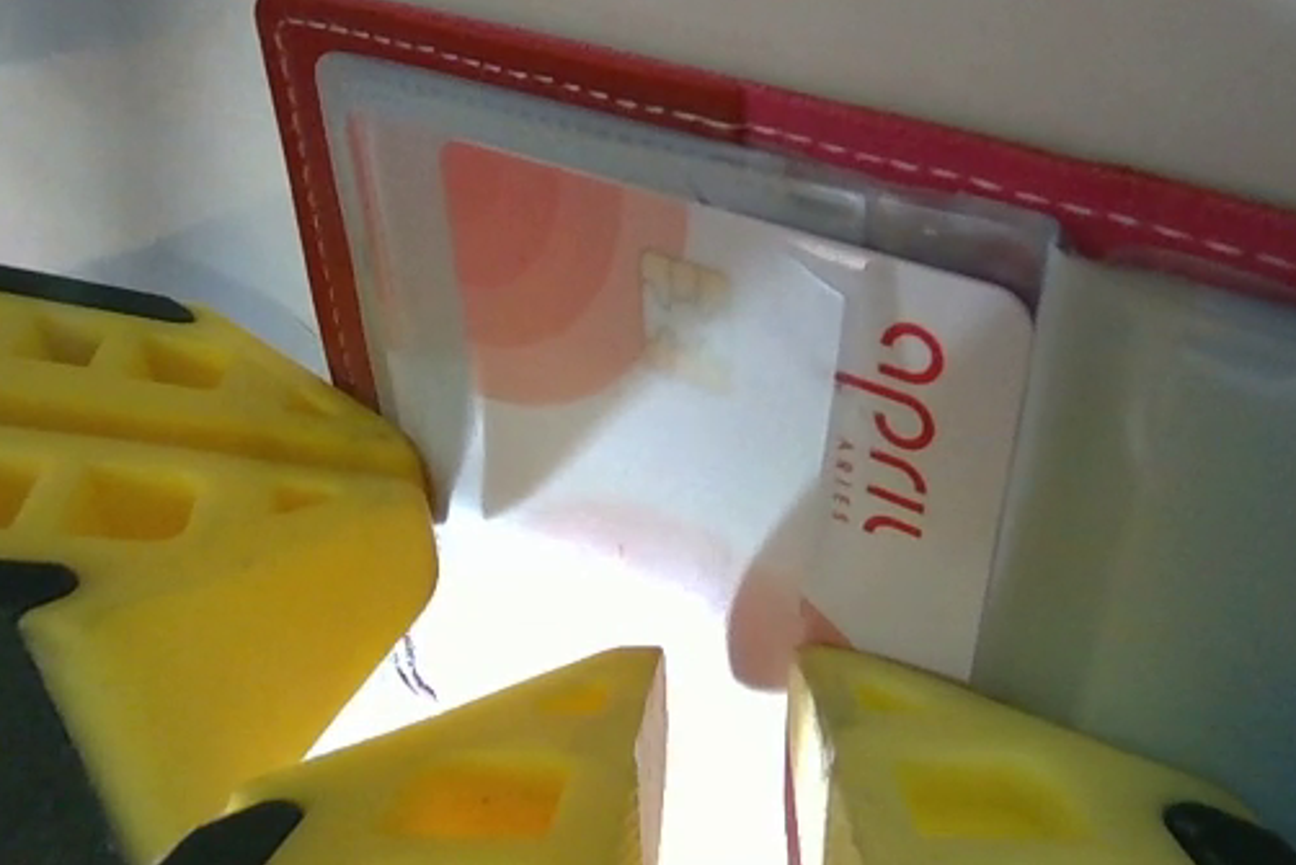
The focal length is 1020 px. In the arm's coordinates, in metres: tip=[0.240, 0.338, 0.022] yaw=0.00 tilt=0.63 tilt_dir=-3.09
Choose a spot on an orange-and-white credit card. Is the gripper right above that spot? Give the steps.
Orange-and-white credit card: at (752, 414)
Spot straight below the gripper: (761, 667)
Offset right in the image: about -0.002 m
Offset up in the image: about 0.028 m
Image right, in the arm's axes = (cos(yaw), sin(yaw)) = (cos(0.00), sin(0.00)) = (1.000, 0.000)
Image up, in the arm's axes = (-sin(yaw), cos(yaw)) = (0.000, 1.000)
Move = offset right * image right + offset up * image up = -0.002 * (1.000, 0.000) + 0.028 * (0.000, 1.000) = (-0.002, 0.028) m
Target = tip + move = (0.240, 0.338) + (-0.002, 0.028) = (0.238, 0.366) m
Length of the move = sqrt((-0.002)^2 + 0.028^2) = 0.028 m
Lined up (within 0.02 m)? 0.028 >= 0.02, so no
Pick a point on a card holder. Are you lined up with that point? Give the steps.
Card holder: at (522, 76)
Spot straight below the gripper: (761, 667)
Offset right in the image: about -0.027 m
Offset up in the image: about 0.052 m
Image right, in the arm's axes = (cos(yaw), sin(yaw)) = (cos(0.00), sin(0.00)) = (1.000, 0.000)
Image up, in the arm's axes = (-sin(yaw), cos(yaw)) = (0.000, 1.000)
Move = offset right * image right + offset up * image up = -0.027 * (1.000, 0.000) + 0.052 * (0.000, 1.000) = (-0.027, 0.052) m
Target = tip + move = (0.240, 0.338) + (-0.027, 0.052) = (0.213, 0.390) m
Length of the move = sqrt((-0.027)^2 + 0.052^2) = 0.059 m
Lined up (within 0.02 m)? 0.059 >= 0.02, so no
